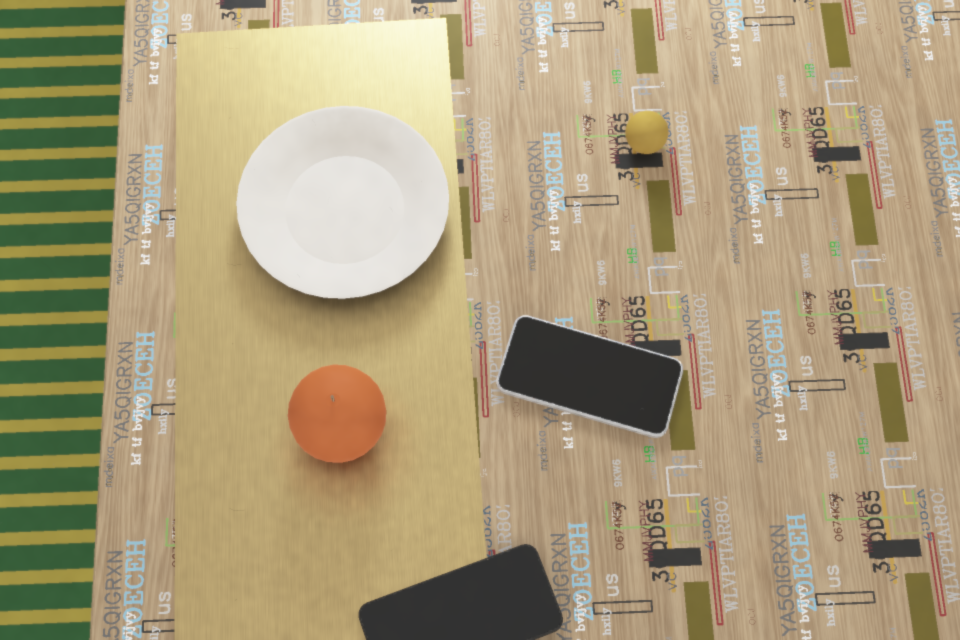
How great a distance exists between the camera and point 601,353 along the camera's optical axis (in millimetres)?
1218

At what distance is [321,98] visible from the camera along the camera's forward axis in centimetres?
131.1

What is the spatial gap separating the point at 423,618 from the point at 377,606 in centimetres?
3.9

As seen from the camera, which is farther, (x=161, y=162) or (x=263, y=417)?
(x=161, y=162)

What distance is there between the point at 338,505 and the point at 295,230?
10.13 inches

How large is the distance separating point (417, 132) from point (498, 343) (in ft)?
0.69

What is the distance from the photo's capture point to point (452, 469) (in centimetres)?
118.6

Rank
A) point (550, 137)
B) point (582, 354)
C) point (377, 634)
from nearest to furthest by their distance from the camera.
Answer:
1. point (377, 634)
2. point (582, 354)
3. point (550, 137)

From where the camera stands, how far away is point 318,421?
3.693 feet

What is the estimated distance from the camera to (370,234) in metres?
1.26

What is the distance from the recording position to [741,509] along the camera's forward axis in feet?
3.87

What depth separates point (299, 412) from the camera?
113.4 centimetres

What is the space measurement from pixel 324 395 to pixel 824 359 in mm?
443

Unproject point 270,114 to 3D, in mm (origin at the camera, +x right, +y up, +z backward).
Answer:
(-197, 193, -1304)

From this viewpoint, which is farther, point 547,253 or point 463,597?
point 547,253

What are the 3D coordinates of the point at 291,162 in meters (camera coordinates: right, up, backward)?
(-0.174, 0.145, -1.276)

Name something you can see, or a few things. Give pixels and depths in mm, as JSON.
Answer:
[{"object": "ball", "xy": [646, 132], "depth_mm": 1261}]

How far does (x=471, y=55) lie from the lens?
1331 mm
